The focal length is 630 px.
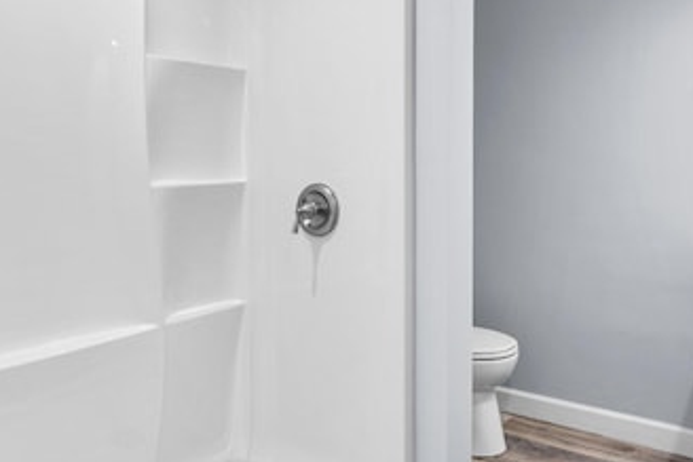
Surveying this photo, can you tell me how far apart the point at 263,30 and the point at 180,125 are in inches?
17.9

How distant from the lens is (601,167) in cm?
284

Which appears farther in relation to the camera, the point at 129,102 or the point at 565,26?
the point at 565,26

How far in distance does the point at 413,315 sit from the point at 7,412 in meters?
1.14

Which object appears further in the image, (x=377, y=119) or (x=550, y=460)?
(x=550, y=460)

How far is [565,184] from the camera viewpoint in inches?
117

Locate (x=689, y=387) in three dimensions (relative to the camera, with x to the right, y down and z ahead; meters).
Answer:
(1.48, 0.67, 2.67)

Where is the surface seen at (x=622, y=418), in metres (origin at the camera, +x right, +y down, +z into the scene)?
(1.26, 0.84, 2.86)

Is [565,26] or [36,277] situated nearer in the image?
[36,277]

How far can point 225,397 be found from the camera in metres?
2.47

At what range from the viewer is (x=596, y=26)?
2.77 metres

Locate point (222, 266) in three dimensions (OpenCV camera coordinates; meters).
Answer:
(-0.44, 0.12, 2.42)

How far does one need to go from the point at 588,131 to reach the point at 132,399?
218 centimetres

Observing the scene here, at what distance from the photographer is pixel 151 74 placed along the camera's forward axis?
2.13m

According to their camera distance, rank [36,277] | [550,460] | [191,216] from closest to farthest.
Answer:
[36,277] → [191,216] → [550,460]

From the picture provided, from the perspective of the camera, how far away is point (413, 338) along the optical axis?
204 centimetres

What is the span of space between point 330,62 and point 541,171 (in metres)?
1.40

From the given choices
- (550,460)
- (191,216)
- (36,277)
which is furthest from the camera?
(550,460)

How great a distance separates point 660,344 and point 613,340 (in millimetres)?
206

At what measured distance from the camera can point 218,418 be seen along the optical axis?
8.07 ft

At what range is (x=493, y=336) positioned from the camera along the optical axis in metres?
2.81

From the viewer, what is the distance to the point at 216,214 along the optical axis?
2380mm

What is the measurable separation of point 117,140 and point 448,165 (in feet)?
3.38
